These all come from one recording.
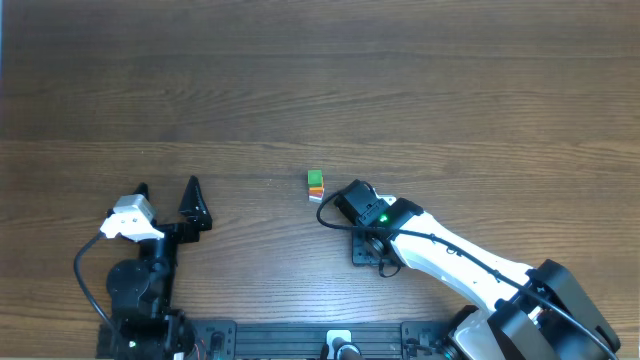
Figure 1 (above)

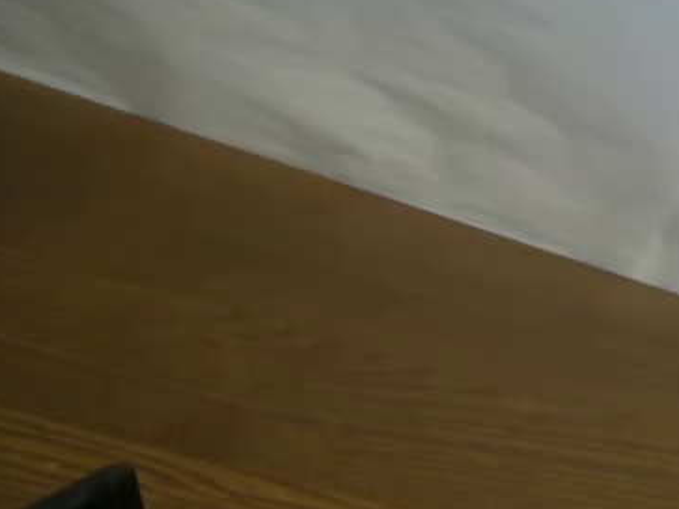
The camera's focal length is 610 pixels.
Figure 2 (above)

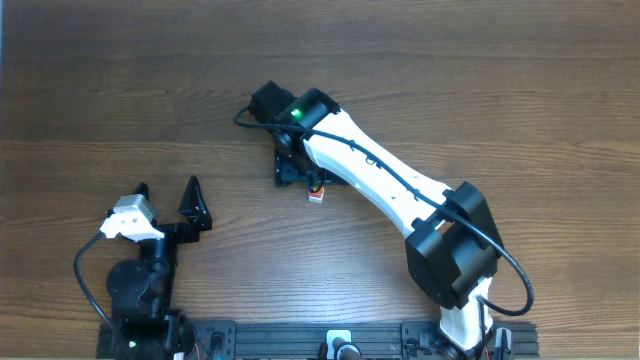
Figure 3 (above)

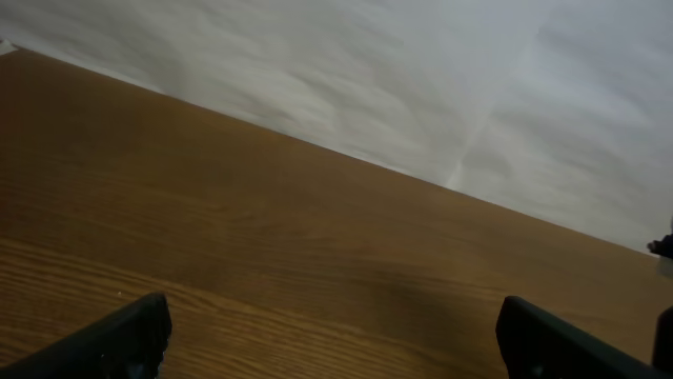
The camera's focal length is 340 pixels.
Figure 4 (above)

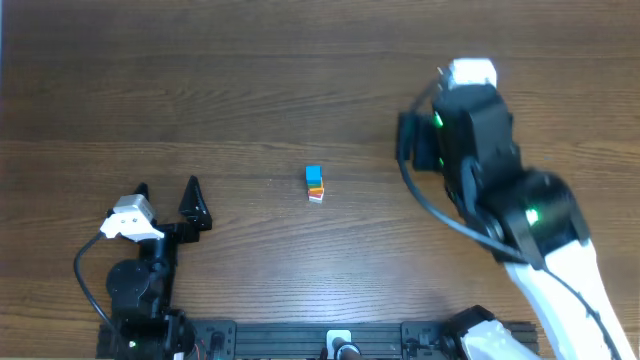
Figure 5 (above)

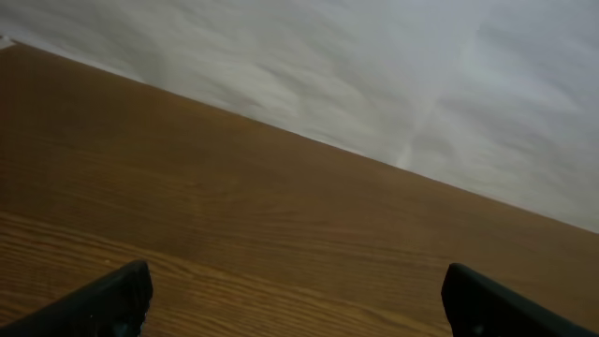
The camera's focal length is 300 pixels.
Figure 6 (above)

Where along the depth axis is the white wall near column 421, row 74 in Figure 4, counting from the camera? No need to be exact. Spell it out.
twenty-three inches
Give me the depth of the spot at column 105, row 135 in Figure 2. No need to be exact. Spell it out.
twenty-four inches
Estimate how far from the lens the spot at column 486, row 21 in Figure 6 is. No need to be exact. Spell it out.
twenty-one inches
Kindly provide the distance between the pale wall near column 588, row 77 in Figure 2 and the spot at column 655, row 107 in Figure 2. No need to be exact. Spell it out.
three inches
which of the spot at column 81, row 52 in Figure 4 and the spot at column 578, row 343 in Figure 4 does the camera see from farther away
the spot at column 81, row 52 in Figure 4
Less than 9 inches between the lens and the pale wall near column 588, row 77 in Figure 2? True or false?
false
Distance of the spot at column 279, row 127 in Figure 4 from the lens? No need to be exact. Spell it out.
twenty-six inches
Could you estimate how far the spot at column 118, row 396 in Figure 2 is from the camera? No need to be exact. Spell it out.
thirteen inches
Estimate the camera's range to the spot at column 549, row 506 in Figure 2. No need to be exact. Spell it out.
thirteen inches
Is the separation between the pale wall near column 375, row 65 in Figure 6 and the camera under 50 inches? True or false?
true
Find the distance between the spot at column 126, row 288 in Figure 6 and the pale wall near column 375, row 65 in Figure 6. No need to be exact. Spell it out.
twenty-three inches
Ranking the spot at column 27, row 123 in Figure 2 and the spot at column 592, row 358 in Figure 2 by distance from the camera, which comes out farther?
the spot at column 27, row 123 in Figure 2
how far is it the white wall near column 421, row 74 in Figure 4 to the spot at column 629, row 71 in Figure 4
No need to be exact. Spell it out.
thirteen inches
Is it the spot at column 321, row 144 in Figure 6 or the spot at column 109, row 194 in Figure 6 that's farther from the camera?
the spot at column 321, row 144 in Figure 6
